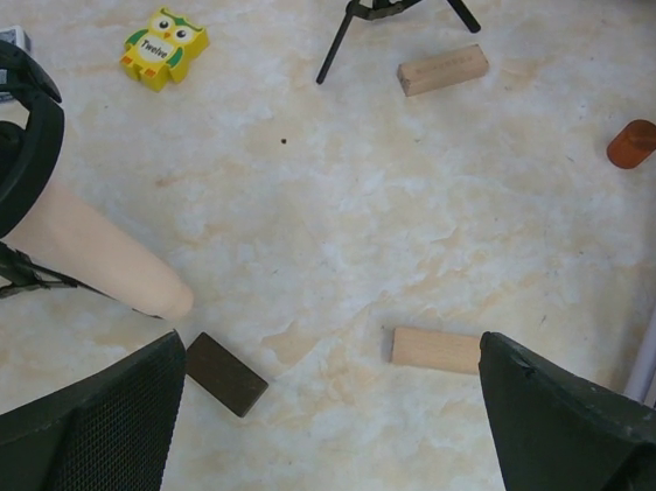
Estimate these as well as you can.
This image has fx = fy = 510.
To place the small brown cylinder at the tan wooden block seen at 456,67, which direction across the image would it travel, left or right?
left

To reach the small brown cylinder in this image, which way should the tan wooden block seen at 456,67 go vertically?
down

